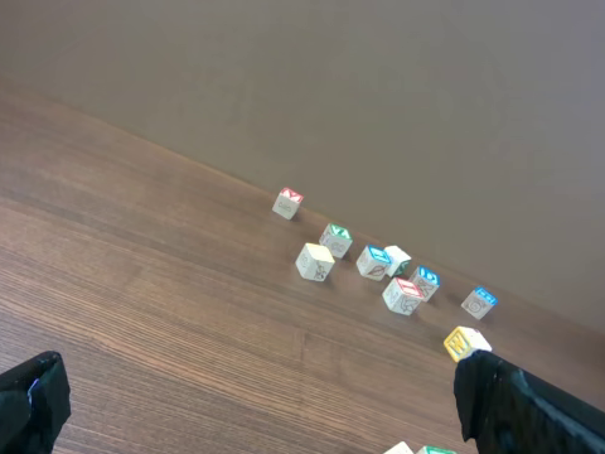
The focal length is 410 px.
2 centimeters wide hole, the pale cube at (314,260) pass or not
Return a boolean.
Answer:
False
